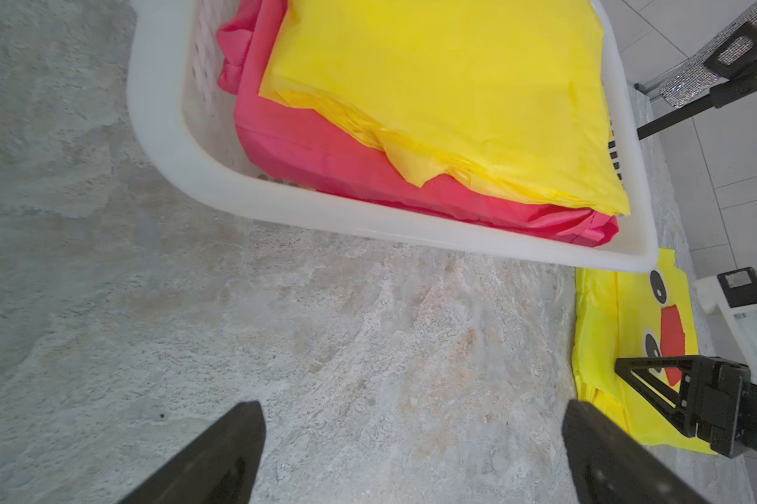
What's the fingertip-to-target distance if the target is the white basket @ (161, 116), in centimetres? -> 11.8 cm
